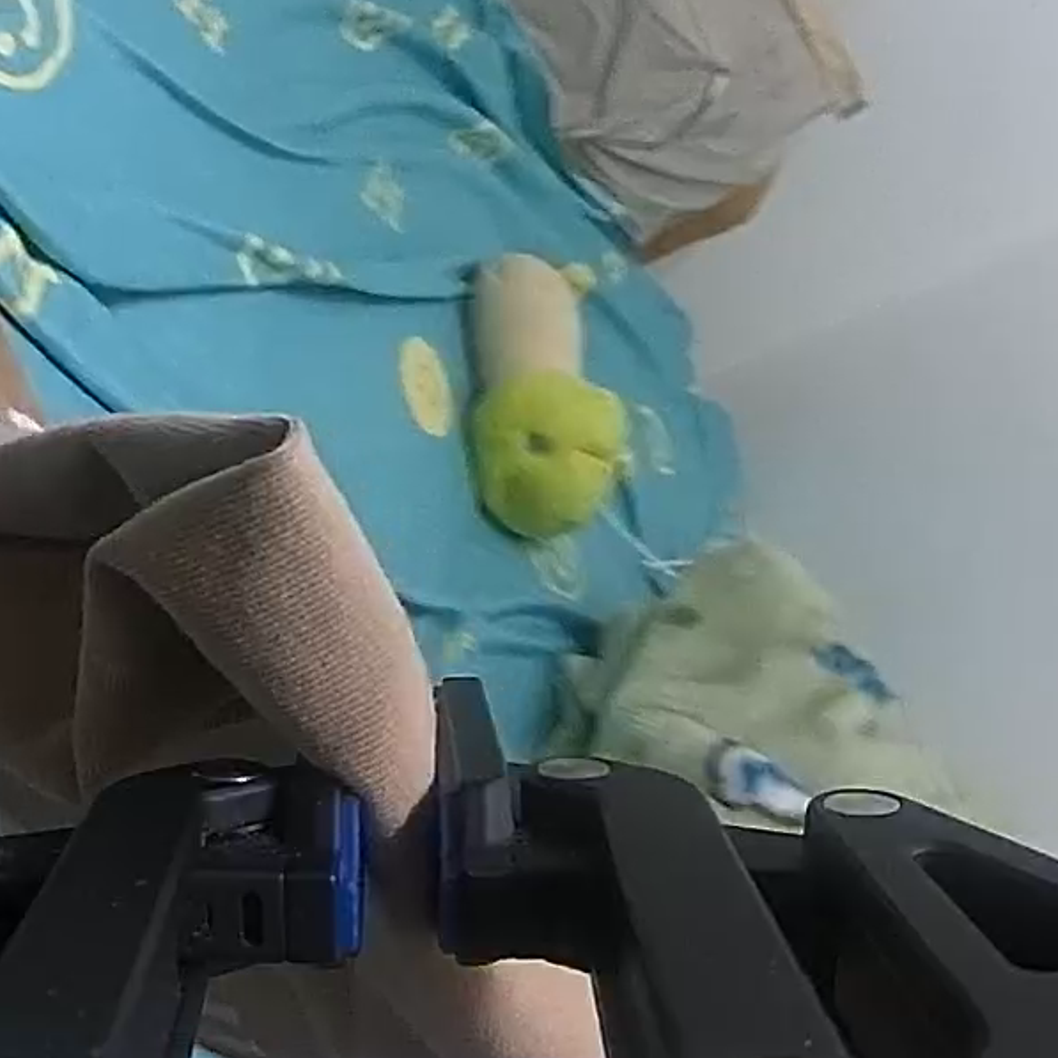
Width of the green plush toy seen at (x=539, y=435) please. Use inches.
approx. 3.7 in
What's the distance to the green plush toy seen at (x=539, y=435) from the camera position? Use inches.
approx. 33.7 in
